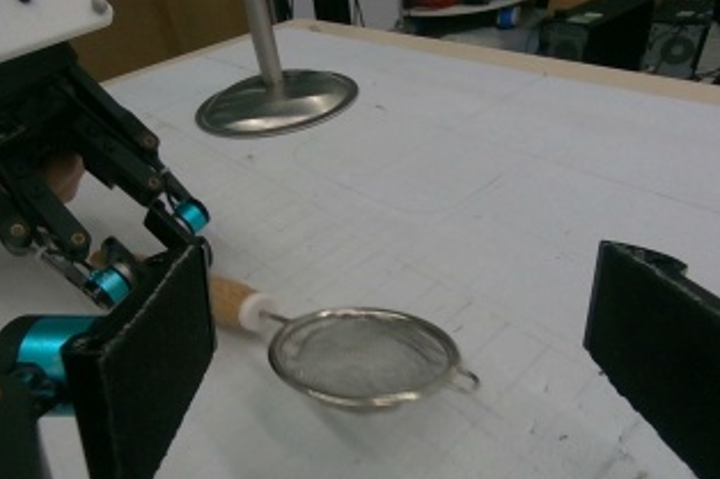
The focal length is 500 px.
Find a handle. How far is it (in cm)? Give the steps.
Position in the image: (241, 305)
Edges: (237, 326), (244, 286)
Size in pixels = sqrt((244 - 237)^2 + (326 - 286)^2) = 41 px
Physical size ≈ 1.8 cm
Distance = focal length * physical size / size in pixels = 500 * 1.8 / 41 = 22.0 cm
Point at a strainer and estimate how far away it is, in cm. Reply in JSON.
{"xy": [368, 358], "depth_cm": 19.2}
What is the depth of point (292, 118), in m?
0.411
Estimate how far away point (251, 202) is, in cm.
31.9
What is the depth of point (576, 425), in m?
0.171
